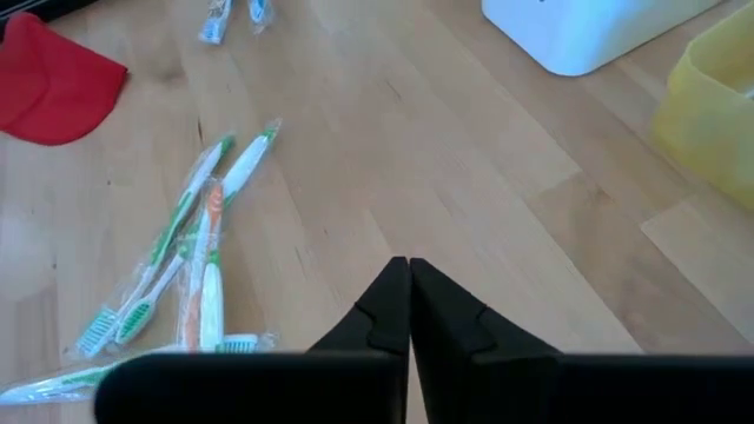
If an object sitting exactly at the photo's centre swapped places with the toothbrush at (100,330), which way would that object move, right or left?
Left.
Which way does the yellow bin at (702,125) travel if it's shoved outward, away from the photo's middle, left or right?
Right.
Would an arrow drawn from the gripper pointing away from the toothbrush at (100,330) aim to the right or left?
Right.
